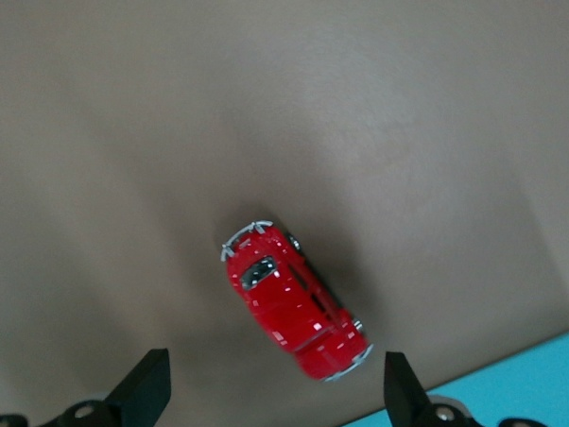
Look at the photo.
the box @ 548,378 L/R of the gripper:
right
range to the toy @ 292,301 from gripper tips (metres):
0.050
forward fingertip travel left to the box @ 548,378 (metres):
0.076
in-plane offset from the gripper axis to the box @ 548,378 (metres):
0.178 right / 0.052 down
